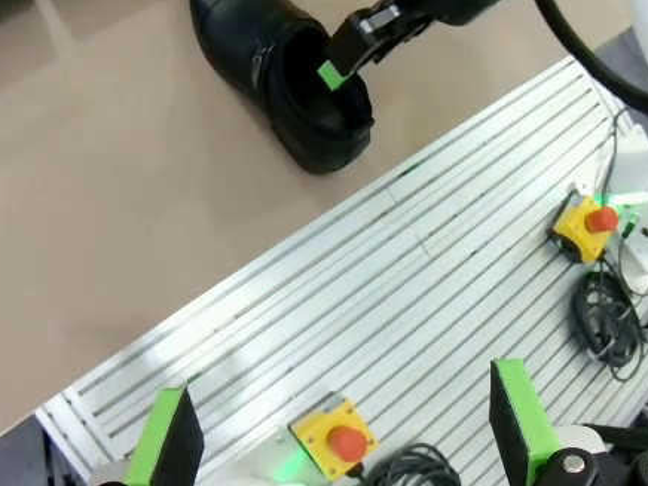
(1) 440 mm — is the point at 480,470 closer than that to the camera? Yes or no?
Solution: No
(2) Let me know whether the point at 58,339 is farther from the camera than 800 mm. Yes or no?
Solution: No
(3) Given 300 mm, is the point at 516,2 nearer the camera than that? Yes or no?
Solution: No
(4) Tell me which of the point at 28,158 and the point at 636,220 is more distant from the lens.
Solution: Comparing the point at 636,220 and the point at 28,158, the more distant object is the point at 636,220.
(5) How far from the camera would you say the point at 434,317 is?
Solution: The point at 434,317 has a depth from the camera of 723 mm.
(6) Measure the point at 556,287 to the point at 516,2, straight line.
Solution: A string stretched from the point at 556,287 to the point at 516,2 would measure 437 mm.
